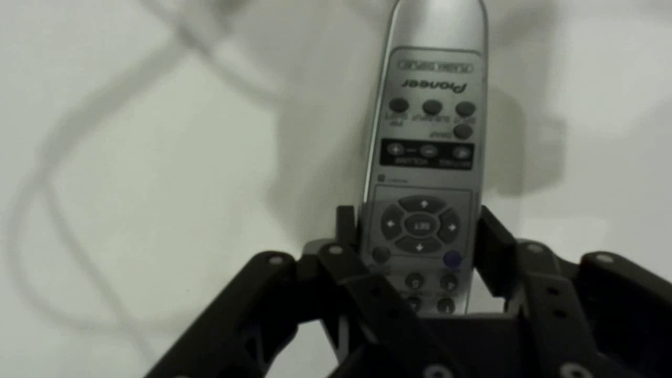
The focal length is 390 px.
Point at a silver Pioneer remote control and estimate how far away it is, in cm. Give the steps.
Location: (421, 209)
Edges: (370, 148), (484, 162)
Apparent span = √((484 − 370)² + (162 − 148)²) = 115 px
Real span ≈ 4.3 cm
Depth = focal length × real span ÷ apparent span = 390 × 4.3 ÷ 115 = 14.6 cm
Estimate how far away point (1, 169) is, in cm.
20.5
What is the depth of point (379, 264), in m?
0.15
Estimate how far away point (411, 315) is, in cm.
8.7
